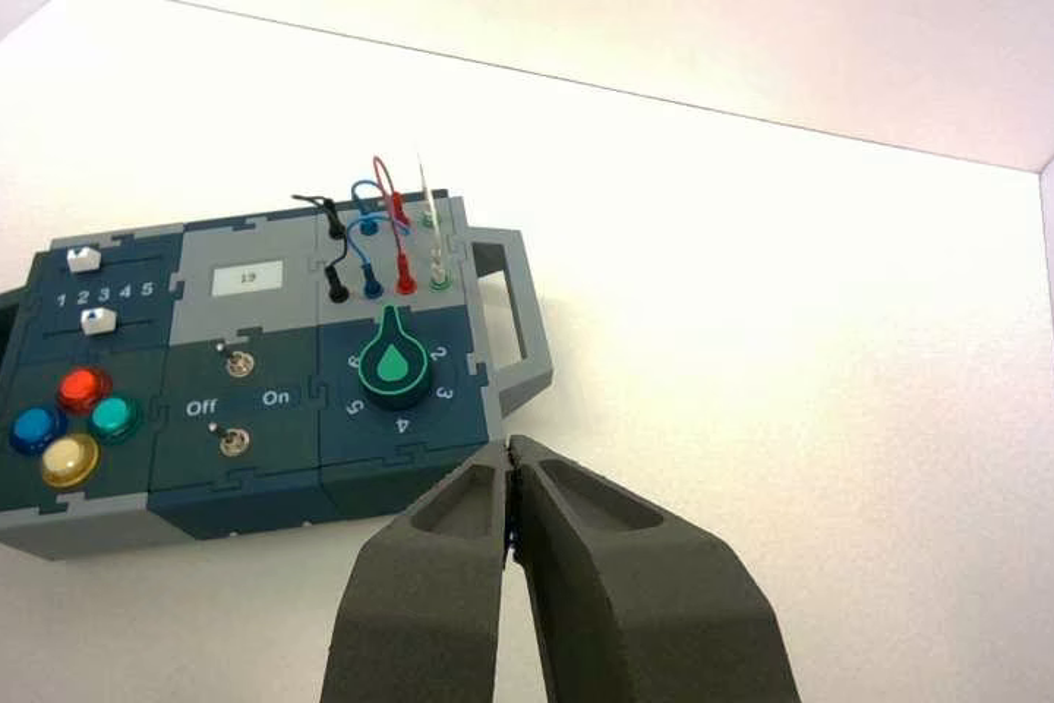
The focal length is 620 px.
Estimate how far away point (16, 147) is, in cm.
58.9
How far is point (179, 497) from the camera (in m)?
0.356
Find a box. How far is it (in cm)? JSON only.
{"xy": [76, 535], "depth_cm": 37.5}
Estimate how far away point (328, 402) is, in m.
0.384
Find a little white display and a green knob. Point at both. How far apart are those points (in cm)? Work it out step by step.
Little white display: at (246, 277), depth ≈ 43.8 cm
Green knob: at (394, 371), depth ≈ 36.7 cm
Difference in the image plane ≈ 13.0 cm
Depth difference = 43.8 - 36.7 = 7.1 cm
Distance = sqrt(difference in the image plane^2 + depth difference^2) = sqrt(13.0^2 + 7.1^2) = 14.8 cm
